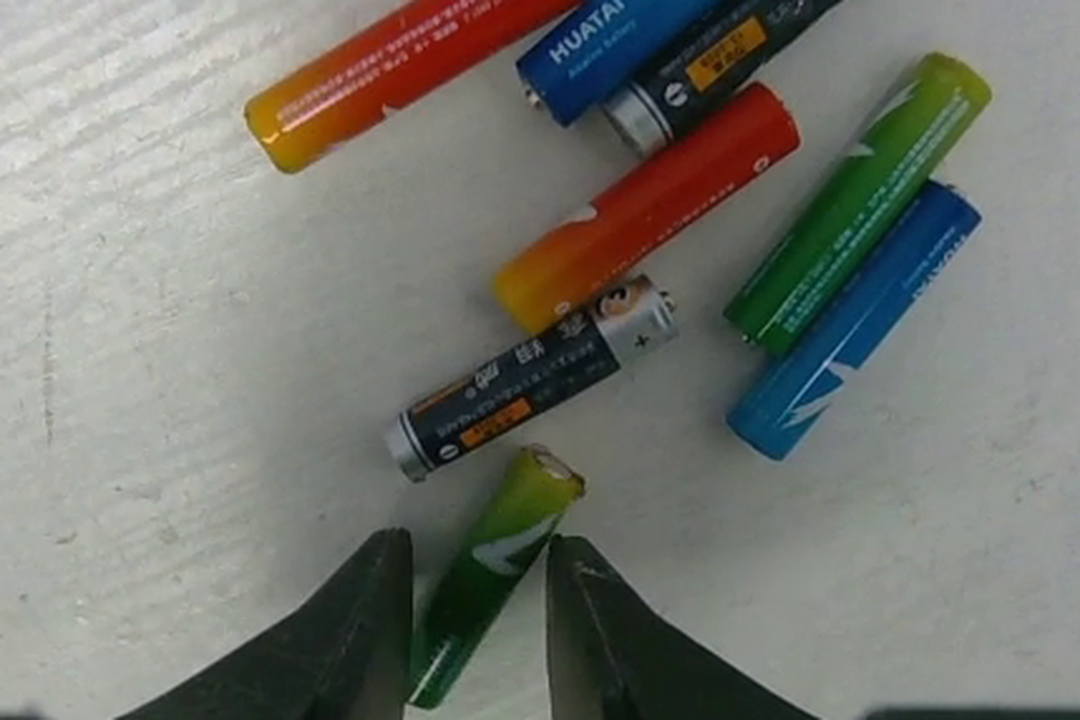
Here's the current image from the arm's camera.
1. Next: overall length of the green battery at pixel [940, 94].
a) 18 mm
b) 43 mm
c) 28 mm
b) 43 mm
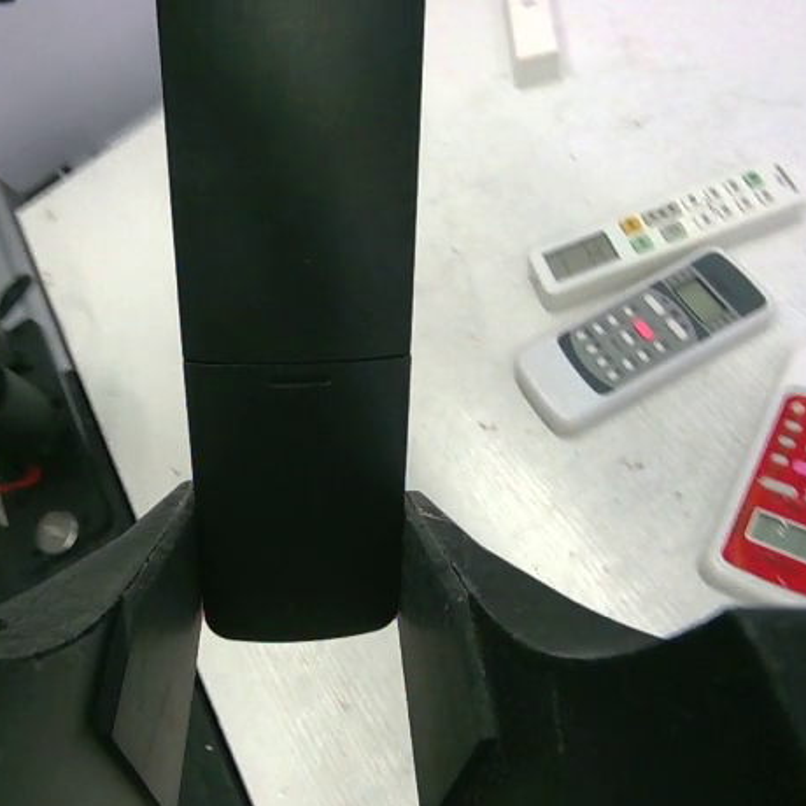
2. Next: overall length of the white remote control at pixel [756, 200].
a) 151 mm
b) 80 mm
a) 151 mm
